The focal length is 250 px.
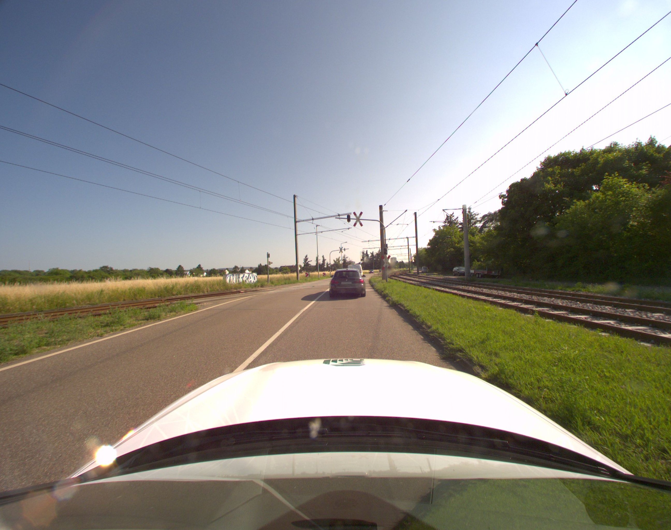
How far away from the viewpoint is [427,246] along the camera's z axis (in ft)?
190

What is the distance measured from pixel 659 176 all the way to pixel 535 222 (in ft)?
31.6

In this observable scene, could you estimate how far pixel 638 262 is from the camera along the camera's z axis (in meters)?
15.6

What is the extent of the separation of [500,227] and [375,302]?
25413 mm

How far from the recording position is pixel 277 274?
29.3 meters

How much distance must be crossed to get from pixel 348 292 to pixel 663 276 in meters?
18.7

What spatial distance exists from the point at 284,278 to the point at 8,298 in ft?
69.4

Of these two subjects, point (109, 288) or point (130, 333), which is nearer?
point (130, 333)

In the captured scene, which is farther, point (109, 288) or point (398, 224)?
point (398, 224)

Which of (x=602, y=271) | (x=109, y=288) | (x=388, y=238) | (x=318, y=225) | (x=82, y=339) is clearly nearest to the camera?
(x=82, y=339)

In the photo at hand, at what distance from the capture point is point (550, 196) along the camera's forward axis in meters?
23.4

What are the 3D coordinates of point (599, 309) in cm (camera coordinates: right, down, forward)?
(777, 135, 753)

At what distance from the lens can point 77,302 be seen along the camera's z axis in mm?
12155

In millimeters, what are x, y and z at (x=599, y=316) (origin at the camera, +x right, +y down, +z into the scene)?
(6818, 1385, 6607)

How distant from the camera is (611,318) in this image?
6.30m

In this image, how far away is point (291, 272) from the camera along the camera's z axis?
33784mm

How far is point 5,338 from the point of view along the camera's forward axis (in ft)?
16.8

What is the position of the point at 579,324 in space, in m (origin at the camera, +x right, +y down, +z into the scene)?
(5.29, 1.33, 5.55)

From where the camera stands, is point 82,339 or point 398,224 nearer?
point 82,339

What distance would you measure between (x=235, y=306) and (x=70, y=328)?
15.8 feet

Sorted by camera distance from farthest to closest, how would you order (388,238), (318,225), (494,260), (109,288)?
(388,238) → (318,225) → (494,260) → (109,288)

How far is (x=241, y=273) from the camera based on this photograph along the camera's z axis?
80.7ft

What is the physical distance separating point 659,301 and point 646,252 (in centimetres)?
1097
